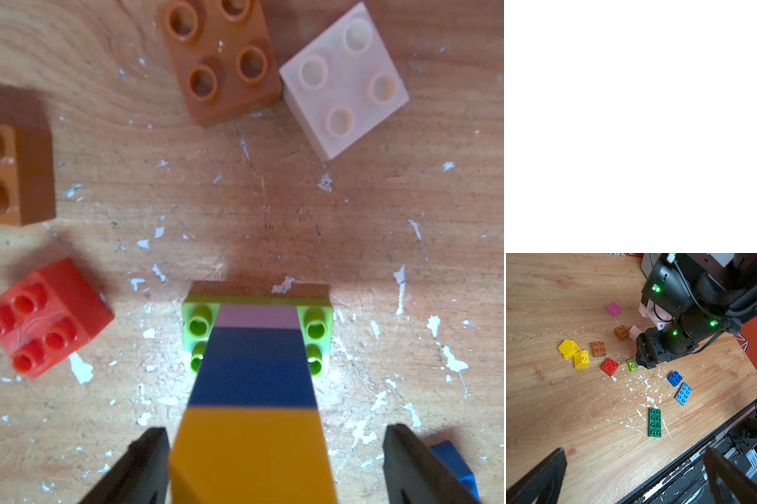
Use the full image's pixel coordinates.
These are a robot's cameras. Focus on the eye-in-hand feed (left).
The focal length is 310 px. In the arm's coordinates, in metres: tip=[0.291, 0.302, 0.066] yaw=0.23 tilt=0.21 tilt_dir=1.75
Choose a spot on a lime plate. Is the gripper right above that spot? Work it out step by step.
Lime plate: at (198, 328)
Spot straight below the gripper: (277, 353)
Error right in the picture ~ -0.033 m
Error up in the picture ~ 0.017 m
Picture right, in the arm's axes = (cos(yaw), sin(yaw)) = (cos(0.23), sin(0.23)) = (0.974, 0.228)
Picture up, in the arm's axes = (-sin(yaw), cos(yaw)) = (-0.228, 0.974)
Move = error right * picture right + error up * picture up = -0.033 * (0.974, 0.228) + 0.017 * (-0.228, 0.974) = (-0.036, 0.009) m
New position = tip + move = (0.291, 0.302) + (-0.036, 0.009) = (0.255, 0.311) m
Distance to move = sqrt((-0.036)**2 + 0.009**2) = 0.037 m
Lined up (within 0.02 m)? 0.037 >= 0.02, so no
